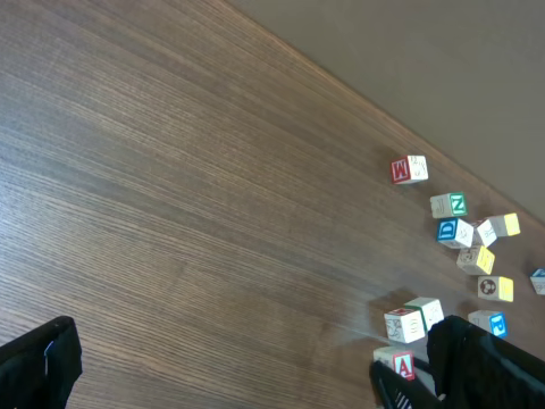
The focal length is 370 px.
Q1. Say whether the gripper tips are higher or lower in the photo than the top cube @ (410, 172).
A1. lower

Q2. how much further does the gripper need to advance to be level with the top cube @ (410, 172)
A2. ~0.352 m

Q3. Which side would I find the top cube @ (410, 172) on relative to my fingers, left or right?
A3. right

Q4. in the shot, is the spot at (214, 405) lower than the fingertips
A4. yes

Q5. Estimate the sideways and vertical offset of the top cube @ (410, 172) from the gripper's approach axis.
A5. right 0.183 m; down 0.089 m

